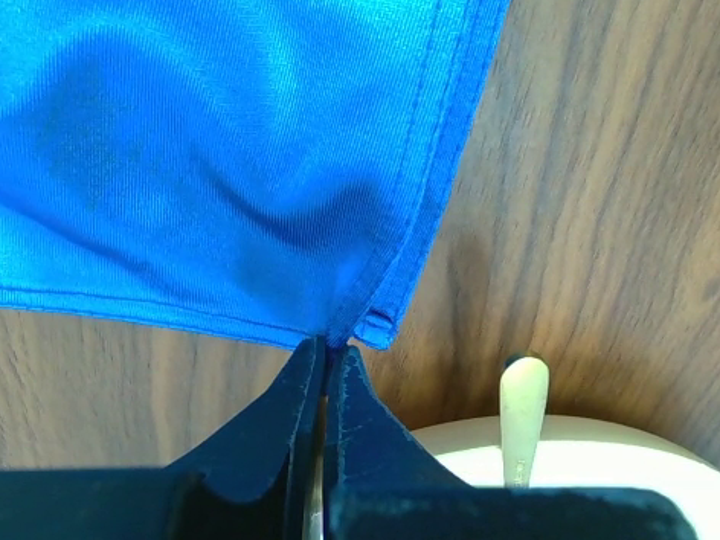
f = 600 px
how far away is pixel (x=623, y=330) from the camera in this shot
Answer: Around 17.8 centimetres.
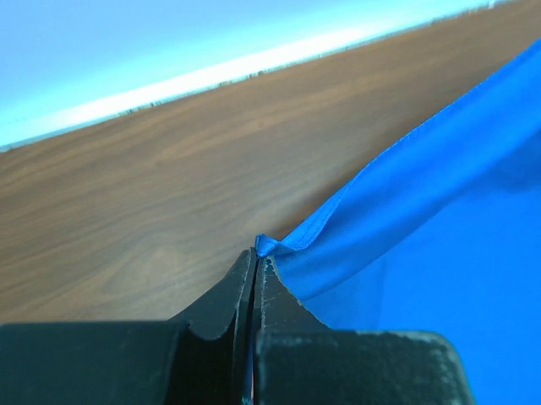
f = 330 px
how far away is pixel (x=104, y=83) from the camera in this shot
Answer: Around 32.9 centimetres.
